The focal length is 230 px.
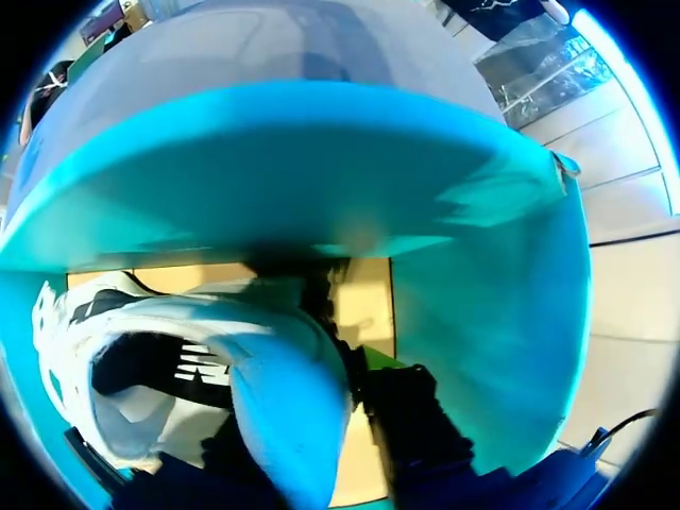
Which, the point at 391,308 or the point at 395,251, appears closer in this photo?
the point at 395,251

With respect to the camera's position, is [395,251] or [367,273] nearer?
[395,251]

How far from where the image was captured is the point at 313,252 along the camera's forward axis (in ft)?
0.423

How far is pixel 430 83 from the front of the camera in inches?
7.86

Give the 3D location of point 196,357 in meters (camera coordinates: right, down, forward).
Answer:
(-0.080, 0.055, 0.099)

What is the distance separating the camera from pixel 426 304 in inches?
4.51

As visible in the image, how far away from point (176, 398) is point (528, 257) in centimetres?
18.2

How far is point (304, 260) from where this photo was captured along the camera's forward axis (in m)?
0.151

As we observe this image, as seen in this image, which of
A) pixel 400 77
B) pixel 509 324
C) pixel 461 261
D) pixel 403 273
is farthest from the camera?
pixel 400 77

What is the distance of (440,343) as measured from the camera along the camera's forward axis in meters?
0.100

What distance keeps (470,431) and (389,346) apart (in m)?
0.095

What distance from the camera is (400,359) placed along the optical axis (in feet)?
0.484

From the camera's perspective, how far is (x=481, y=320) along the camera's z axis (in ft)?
0.235

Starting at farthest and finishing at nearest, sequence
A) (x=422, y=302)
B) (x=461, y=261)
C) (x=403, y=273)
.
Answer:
(x=403, y=273)
(x=422, y=302)
(x=461, y=261)

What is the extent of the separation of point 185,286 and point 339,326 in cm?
11.8

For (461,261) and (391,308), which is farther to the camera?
(391,308)

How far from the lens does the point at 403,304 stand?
0.472 feet

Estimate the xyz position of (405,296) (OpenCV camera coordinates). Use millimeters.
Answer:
(44, 24, 141)

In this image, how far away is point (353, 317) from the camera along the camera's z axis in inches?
6.13

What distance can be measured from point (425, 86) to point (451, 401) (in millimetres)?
306

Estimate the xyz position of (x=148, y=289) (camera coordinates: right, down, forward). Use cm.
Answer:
(-15.3, 2.4, 13.1)

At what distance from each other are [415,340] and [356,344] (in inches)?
1.80

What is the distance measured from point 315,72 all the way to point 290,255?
0.199 meters
